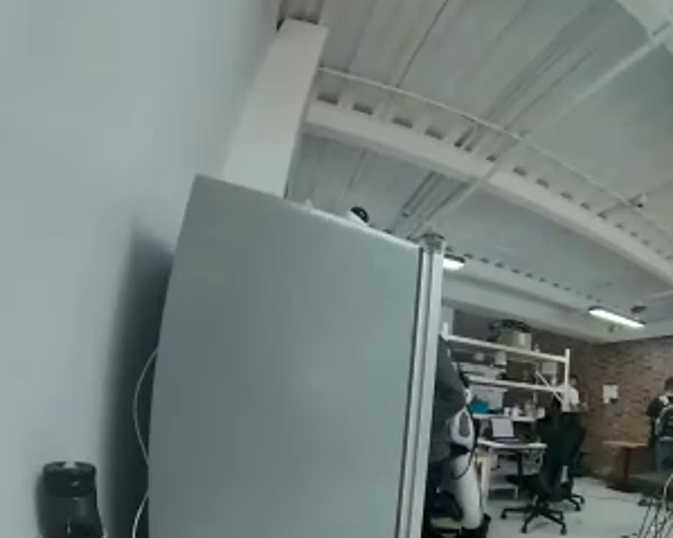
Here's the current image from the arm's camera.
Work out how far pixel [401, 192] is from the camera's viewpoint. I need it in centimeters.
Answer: 323.1
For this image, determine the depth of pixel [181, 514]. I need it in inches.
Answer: 18.1
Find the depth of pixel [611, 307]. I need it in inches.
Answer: 150.9
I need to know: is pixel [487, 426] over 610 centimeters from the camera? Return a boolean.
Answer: false
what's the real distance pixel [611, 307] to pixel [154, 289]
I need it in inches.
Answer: 204.5
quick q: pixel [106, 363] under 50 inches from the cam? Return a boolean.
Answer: true
